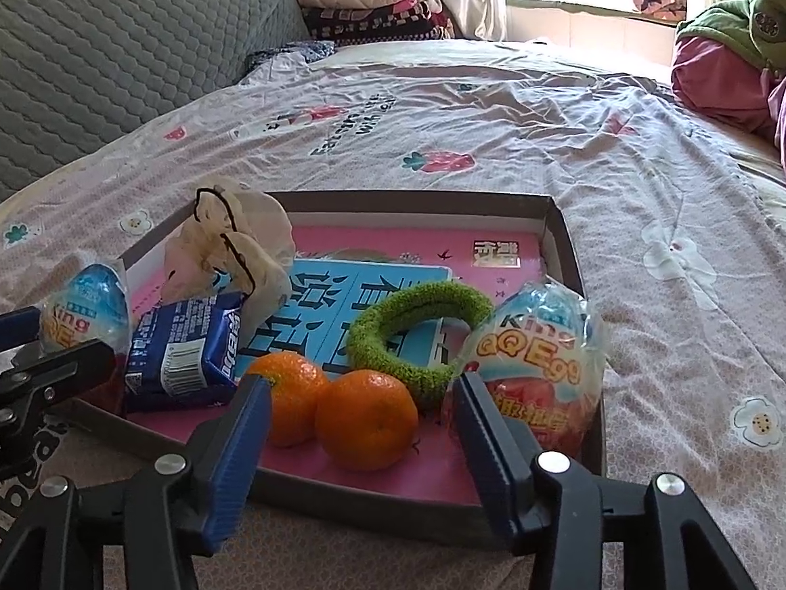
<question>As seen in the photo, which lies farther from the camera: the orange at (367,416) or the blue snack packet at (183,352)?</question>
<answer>the blue snack packet</answer>
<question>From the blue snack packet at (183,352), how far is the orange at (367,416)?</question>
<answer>96 millimeters</answer>
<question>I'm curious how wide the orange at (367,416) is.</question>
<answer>37 millimeters</answer>
